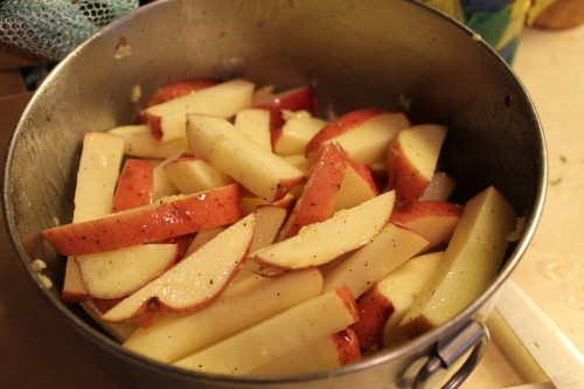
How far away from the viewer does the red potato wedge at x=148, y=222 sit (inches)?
15 inches
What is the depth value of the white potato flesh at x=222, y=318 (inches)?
15 inches
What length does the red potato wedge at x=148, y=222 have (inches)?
3 inches
